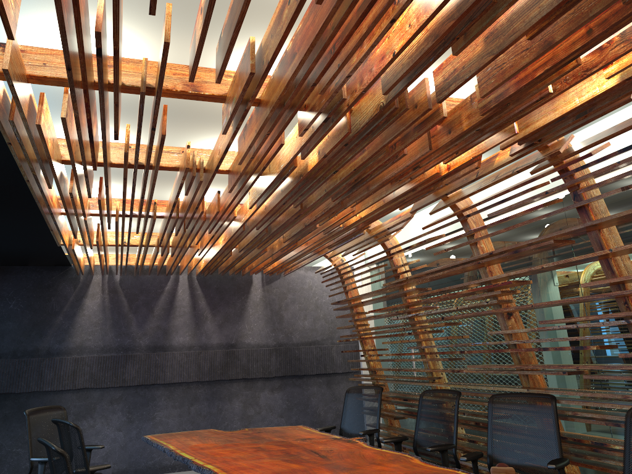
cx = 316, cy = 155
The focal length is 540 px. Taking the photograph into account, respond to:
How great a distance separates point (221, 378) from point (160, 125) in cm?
626

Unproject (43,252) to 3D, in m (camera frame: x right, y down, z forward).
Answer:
(-3.59, 1.27, 7.14)

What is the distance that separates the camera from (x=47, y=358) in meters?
7.89

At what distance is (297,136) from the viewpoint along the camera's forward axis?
3.74 metres

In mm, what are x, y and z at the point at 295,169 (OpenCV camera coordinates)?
(-169, 111, 4433)

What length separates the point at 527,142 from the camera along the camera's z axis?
12.5 feet

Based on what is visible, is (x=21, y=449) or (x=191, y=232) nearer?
(x=191, y=232)

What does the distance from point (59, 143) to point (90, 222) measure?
1788mm

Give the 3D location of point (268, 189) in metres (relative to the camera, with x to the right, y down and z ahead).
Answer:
(-0.41, 0.29, 4.66)

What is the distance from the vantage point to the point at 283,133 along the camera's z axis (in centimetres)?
360

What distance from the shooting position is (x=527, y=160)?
414 centimetres

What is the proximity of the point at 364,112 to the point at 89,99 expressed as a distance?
158 cm

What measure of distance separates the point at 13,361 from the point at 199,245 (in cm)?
351

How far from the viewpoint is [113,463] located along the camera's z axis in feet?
25.4

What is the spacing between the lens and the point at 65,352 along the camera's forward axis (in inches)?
315

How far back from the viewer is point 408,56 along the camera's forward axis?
2.71 meters

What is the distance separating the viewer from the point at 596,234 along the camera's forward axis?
387 cm

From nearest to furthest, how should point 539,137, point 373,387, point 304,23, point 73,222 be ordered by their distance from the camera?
1. point 304,23
2. point 539,137
3. point 73,222
4. point 373,387

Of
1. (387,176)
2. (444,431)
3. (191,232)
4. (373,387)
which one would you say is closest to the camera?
(387,176)

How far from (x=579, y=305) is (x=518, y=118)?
2.94 m

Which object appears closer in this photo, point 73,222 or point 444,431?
point 444,431

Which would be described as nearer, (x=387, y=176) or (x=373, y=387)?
(x=387, y=176)

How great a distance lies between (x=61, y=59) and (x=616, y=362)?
5.14m
